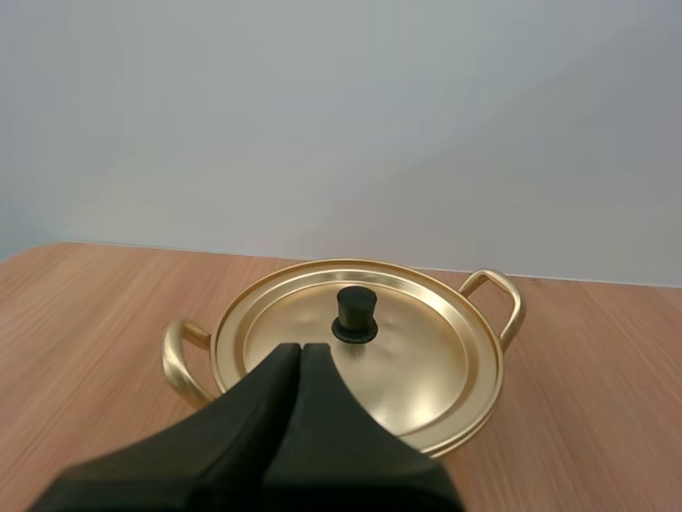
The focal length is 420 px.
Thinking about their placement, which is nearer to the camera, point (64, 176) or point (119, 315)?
point (119, 315)

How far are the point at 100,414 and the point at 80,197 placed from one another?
0.255 meters

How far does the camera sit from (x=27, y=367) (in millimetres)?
296

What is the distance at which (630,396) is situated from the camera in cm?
30.6

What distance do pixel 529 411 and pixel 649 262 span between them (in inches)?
10.13

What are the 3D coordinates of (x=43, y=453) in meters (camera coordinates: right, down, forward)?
(-0.179, 0.117, 0.241)

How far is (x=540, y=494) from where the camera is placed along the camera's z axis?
23.7cm

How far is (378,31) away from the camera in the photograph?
330mm

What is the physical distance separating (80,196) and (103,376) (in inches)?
8.69

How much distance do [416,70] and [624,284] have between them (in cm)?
32.1

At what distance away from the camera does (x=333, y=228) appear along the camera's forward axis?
427 mm

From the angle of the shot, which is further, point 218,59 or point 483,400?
point 218,59

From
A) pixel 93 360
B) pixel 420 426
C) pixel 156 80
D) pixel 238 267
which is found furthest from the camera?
pixel 238 267

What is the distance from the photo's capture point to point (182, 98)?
14.36 inches

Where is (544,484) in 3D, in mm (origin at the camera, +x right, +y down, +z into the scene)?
(115, 135, 241)

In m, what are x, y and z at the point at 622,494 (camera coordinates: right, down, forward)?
(0.160, 0.140, 0.240)

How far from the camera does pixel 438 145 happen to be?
0.376m

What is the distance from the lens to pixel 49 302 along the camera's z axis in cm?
35.9

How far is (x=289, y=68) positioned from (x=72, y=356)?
0.283m

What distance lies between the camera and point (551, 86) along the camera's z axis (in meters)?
0.347

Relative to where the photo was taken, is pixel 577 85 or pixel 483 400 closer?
pixel 483 400

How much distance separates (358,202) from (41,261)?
0.325 m

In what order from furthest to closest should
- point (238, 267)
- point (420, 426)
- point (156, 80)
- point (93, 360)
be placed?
point (238, 267) > point (156, 80) > point (93, 360) > point (420, 426)
